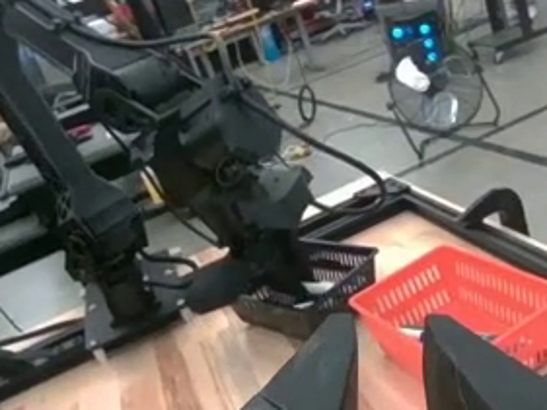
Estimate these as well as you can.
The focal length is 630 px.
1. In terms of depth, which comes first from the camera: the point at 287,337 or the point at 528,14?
point at 287,337
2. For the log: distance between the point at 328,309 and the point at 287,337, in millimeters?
66
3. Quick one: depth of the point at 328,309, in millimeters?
589
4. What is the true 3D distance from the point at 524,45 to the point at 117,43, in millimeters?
4964
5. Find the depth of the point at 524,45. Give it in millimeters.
4925
